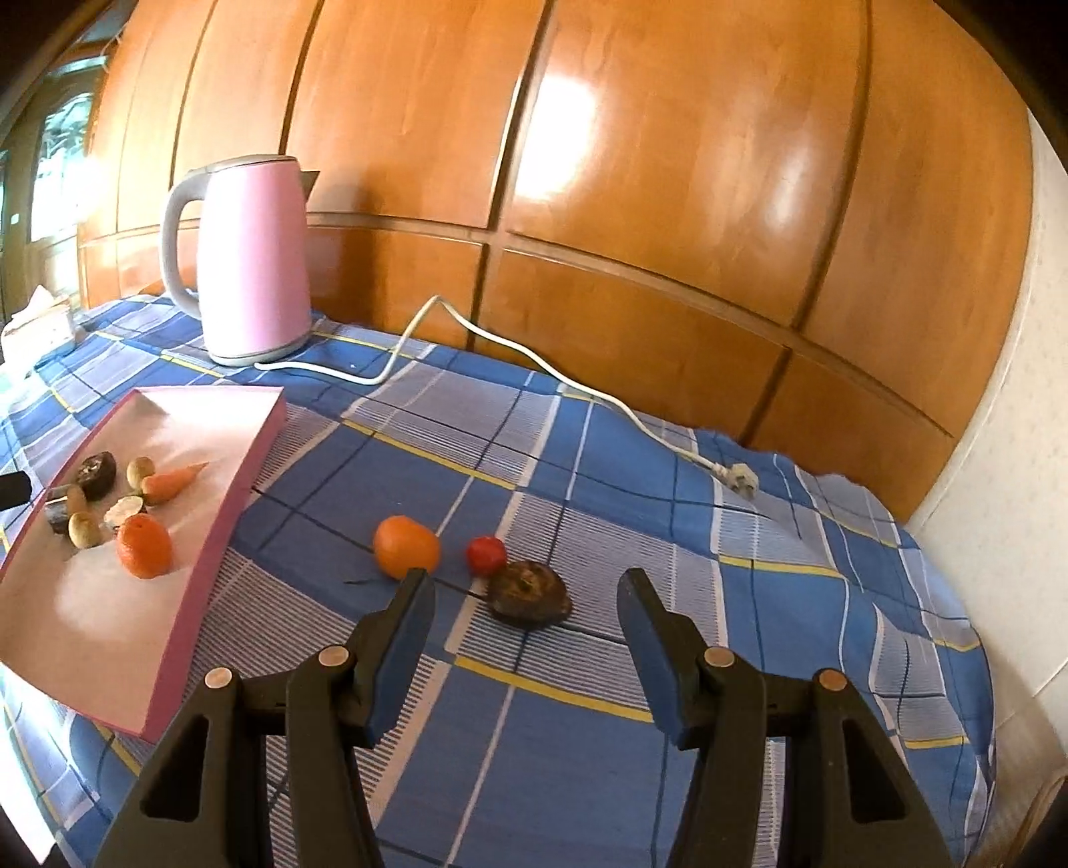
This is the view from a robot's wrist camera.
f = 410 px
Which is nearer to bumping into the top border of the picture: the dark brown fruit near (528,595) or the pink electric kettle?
the pink electric kettle

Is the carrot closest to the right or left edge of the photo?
left

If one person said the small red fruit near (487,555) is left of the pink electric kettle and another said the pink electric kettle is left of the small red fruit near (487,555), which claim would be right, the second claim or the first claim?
the second claim

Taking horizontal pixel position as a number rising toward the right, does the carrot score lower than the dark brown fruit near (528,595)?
yes

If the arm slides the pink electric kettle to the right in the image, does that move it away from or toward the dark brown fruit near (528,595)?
toward

